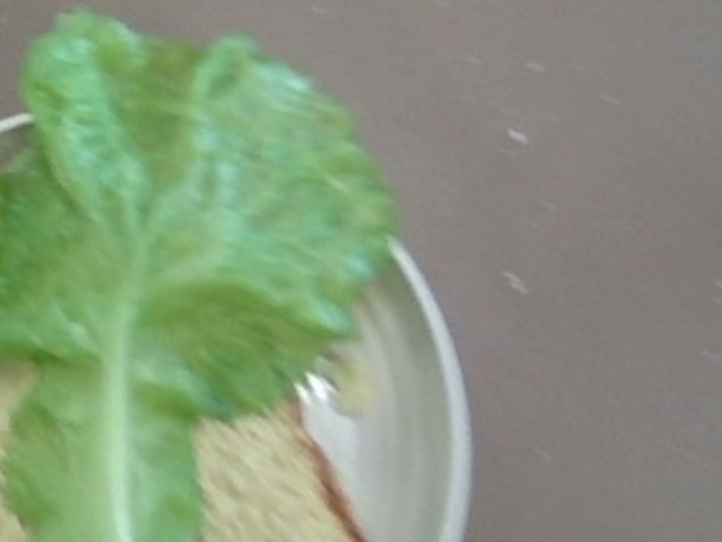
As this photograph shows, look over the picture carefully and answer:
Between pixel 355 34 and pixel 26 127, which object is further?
pixel 355 34

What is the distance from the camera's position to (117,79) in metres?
0.239

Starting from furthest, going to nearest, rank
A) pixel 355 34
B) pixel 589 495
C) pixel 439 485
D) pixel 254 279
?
1. pixel 355 34
2. pixel 589 495
3. pixel 439 485
4. pixel 254 279

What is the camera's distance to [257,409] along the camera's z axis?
0.841ft

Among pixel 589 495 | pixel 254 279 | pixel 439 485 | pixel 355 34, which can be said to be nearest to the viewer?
pixel 254 279

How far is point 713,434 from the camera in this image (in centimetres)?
30.4

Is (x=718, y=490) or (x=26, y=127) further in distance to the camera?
(x=718, y=490)

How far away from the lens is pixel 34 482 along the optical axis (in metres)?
0.238

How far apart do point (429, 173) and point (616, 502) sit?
11.5 centimetres

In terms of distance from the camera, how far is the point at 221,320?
0.784 feet

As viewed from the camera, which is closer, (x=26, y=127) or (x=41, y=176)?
(x=41, y=176)

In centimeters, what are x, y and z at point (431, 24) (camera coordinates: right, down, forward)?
(2.3, -8.1, 32.1)

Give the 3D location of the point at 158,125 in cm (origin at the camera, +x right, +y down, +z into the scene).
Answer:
(-5.0, -3.6, 23.7)

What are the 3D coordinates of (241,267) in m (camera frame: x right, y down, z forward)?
(-0.029, -0.001, 0.234)

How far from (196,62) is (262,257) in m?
0.051

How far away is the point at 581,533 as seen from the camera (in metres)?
0.297

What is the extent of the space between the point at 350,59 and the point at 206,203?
0.104 metres

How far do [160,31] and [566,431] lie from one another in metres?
0.180

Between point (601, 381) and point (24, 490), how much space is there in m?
0.171

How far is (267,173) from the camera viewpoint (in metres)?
0.241

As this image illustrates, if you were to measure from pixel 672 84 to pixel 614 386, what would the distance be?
100mm

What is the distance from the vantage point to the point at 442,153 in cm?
31.4

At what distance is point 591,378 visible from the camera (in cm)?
30.5
